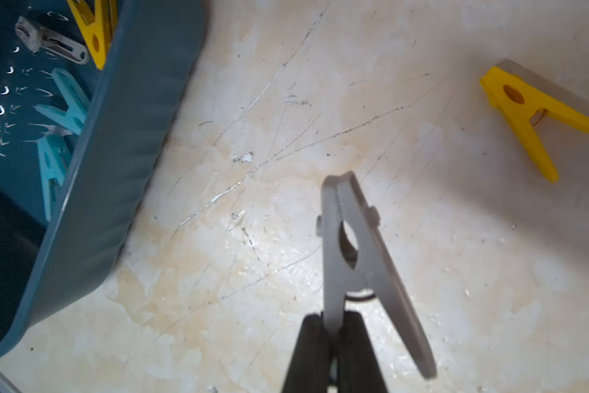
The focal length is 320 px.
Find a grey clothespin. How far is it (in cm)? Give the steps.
Position in the image: (356, 271)
Edge pixels: (324, 299), (396, 270)
Apparent span = √((396 − 324)² + (299 − 270)²) = 78 px
Actual span ≈ 2.0 cm
Distance = focal length × actual span ÷ apparent span = 320 × 2.0 ÷ 78 = 8.2 cm
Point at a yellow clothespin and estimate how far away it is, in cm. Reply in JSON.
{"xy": [514, 95], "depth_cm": 15.3}
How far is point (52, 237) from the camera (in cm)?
14.9
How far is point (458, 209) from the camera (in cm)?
16.8
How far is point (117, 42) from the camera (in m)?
0.138
